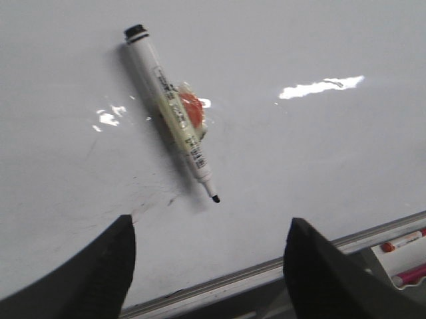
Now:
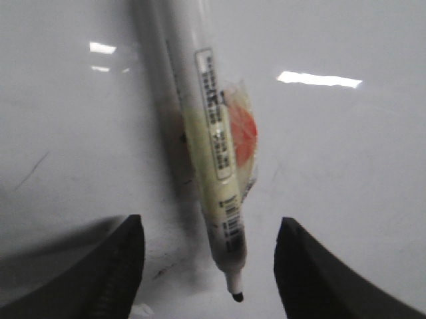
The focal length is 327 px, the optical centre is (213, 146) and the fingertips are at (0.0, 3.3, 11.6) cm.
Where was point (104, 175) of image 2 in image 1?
[127, 146]
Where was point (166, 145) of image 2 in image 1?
[155, 124]
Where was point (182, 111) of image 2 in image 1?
[155, 99]
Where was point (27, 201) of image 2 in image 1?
[92, 166]
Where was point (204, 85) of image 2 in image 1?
[160, 82]
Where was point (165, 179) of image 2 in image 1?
[159, 143]
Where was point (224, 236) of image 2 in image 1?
[194, 159]
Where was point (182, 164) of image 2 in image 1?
[166, 133]
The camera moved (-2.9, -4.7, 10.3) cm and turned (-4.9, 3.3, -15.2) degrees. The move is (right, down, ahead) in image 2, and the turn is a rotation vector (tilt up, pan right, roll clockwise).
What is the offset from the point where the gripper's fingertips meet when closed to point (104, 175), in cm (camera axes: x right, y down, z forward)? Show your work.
In image 1: (127, 146)
Lens distortion: small
Without the rotation = (127, 146) rotated by (4.9, -3.3, 15.2) degrees = (113, 92)
Shift in y = 92 - 175 = -83 px
Pixels from centre = 92 - 146 = -54 px
Depth = (focal length · move down - pixels from centre · move ahead) / shift = (327 · (-4.7) - (-54) · 10.3) / (-83) = (-1536.9 - (-556.2)) / (-83) = -980.7 / (-83) = 11.8 cm
Right of the camera = (x - centre x) · depth / focal length = (104 - 213) · 11.8 / 327 = -3.9 cm
Down from the camera = (y - centre y) · depth / focal length = (175 - 146) · 11.8 / 327 = 1.0 cm
From the fingertips = (right, down, depth) - fingertips = (-3.9, 1.0, 11.8) - (0.0, 3.3, 11.6) = (-3.9, -2.3, 0.2) cm
Between the fingers? no
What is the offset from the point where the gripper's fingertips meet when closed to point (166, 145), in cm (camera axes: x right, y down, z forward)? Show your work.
In image 1: (155, 124)
Lens distortion: small
Without the rotation = (155, 124) rotated by (4.9, -3.3, 15.2) degrees = (147, 78)
Shift in y = 78 - 145 = -67 px
Pixels from centre = 78 - 146 = -68 px
Depth = (focal length · move down - pixels from centre · move ahead) / shift = (327 · (-4.7) - (-68) · 10.3) / (-67) = (-1536.9 - (-700.4)) / (-67) = -836.5 / (-67) = 12.5 cm
Right of the camera = (x - centre x) · depth / focal length = (166 - 213) · 12.5 / 327 = -1.8 cm
Down from the camera = (y - centre y) · depth / focal length = (145 - 146) · 12.5 / 327 = 0.0 cm
From the fingertips = (right, down, depth) - fingertips = (-1.8, 0.0, 12.5) - (0.0, 3.3, 11.6) = (-1.8, -3.3, 0.9) cm
Between the fingers? no
